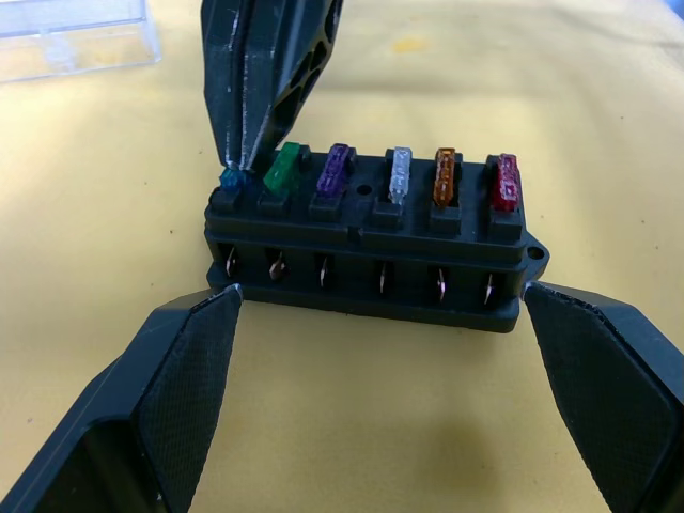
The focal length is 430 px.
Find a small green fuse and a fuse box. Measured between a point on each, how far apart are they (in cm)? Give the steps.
Small green fuse: pixel (281, 179), depth ≈ 11.8 cm
Fuse box: pixel (381, 245), depth ≈ 11.6 cm
Difference in the image plane ≈ 3.3 cm
Depth difference = 11.8 - 11.6 = 0.2 cm
Total distance = sqrt(difference in the image plane^2 + depth difference^2) = sqrt(3.3^2 + 0.2^2) = 3.3 cm
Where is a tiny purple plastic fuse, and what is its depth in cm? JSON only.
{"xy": [331, 184], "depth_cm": 11.6}
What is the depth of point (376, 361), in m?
0.119
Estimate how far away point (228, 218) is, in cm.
11.7
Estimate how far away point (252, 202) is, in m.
0.120
